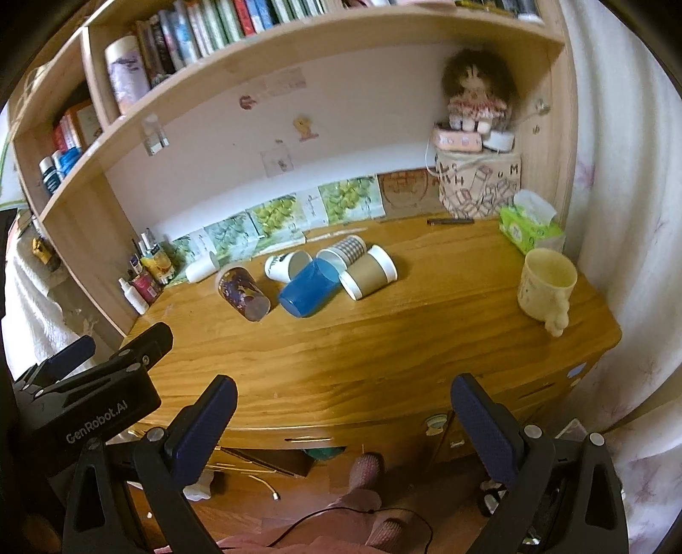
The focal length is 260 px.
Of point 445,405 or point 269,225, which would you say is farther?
point 269,225

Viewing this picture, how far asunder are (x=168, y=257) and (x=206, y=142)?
1.378 feet

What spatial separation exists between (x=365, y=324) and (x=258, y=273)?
322mm

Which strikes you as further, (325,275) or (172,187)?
(172,187)

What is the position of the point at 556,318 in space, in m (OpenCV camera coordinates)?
(0.317, 0.027, 0.299)

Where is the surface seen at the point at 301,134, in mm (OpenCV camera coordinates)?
(-106, -414, 559)

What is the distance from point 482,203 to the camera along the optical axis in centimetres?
56.0

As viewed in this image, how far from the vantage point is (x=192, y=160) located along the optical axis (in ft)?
1.83

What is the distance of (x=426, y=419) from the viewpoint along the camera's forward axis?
0.33m

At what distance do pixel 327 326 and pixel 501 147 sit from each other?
22.59 inches

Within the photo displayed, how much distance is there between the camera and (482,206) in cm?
56.5

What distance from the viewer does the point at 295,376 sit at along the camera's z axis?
394 millimetres

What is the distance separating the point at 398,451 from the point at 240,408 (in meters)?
0.76

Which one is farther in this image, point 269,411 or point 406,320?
point 406,320

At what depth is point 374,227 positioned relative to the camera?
641 millimetres

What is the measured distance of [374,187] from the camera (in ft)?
2.21

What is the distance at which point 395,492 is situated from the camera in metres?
0.77

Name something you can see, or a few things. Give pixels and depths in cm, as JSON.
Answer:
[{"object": "blue cup", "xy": [309, 288], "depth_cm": 46.6}]
